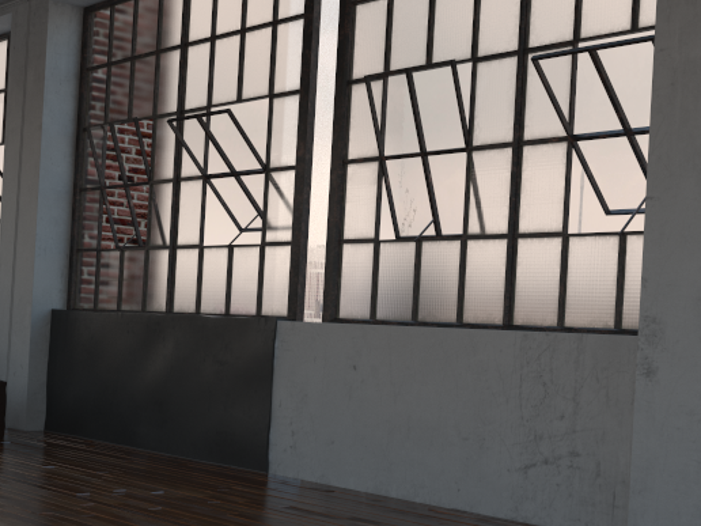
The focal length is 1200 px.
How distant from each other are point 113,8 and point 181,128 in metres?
1.68

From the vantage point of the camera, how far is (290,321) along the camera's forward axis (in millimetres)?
6889

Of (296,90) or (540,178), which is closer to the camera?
(540,178)

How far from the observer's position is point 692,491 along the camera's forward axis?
485 cm

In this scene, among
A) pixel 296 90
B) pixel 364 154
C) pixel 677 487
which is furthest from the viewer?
pixel 296 90

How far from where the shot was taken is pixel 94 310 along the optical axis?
8.57 metres

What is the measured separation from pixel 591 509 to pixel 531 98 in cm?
198

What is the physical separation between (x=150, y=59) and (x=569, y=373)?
4.17 m

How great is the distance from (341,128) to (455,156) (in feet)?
2.77

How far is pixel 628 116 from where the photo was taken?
5524 millimetres

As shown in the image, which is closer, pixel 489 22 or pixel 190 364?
pixel 489 22

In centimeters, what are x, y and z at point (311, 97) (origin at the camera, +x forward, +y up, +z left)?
(712, 97, 23)

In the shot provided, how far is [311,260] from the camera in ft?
135

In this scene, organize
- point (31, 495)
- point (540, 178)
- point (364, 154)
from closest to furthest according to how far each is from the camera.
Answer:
point (31, 495) < point (540, 178) < point (364, 154)

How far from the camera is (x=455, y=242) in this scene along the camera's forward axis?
6.25m

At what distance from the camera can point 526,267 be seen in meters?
5.92

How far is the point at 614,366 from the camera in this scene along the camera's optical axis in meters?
5.36

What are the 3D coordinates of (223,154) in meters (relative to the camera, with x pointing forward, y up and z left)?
(7.51, 0.68, 0.79)

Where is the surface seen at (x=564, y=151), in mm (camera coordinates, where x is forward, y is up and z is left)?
(5826, 520, -999)

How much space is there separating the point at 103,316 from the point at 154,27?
6.64 ft

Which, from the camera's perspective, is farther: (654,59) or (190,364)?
(190,364)

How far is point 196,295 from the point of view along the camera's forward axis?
7.75m

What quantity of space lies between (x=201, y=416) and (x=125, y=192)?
1934mm
